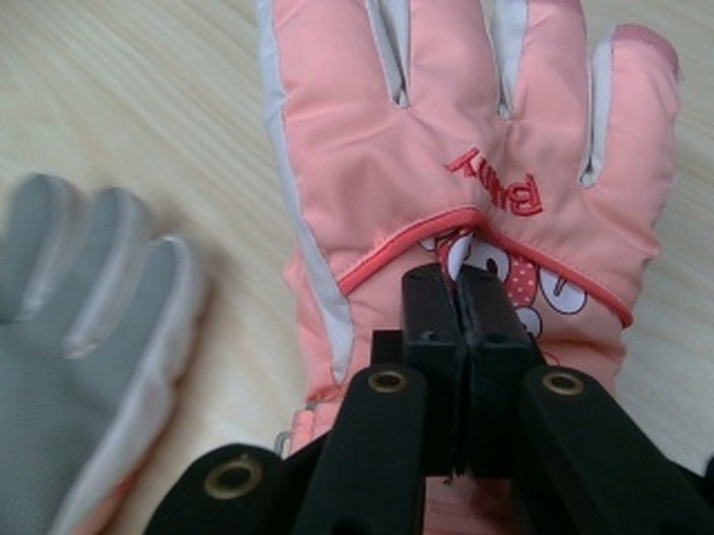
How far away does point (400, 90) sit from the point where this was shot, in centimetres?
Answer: Around 11.5cm.
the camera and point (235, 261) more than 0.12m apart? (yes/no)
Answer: yes
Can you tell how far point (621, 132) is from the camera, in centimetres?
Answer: Estimated at 11.4cm.
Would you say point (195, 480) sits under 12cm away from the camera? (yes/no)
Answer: yes
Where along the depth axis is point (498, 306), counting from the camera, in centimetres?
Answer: Looks like 8.4cm.
